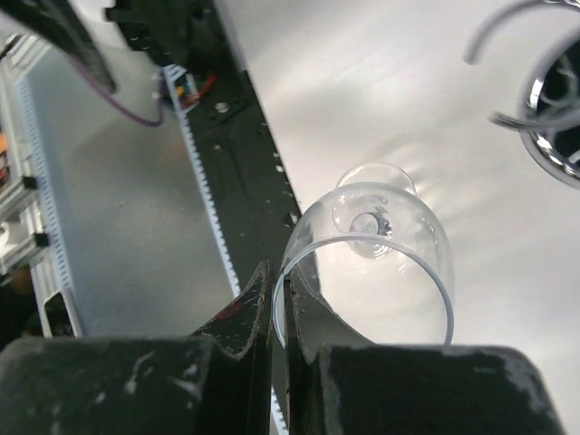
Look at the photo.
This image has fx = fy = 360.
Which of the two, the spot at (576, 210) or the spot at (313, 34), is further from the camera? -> The spot at (313, 34).
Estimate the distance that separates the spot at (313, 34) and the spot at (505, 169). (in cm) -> 26.2 cm.
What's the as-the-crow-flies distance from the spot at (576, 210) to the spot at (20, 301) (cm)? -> 125.6 cm.
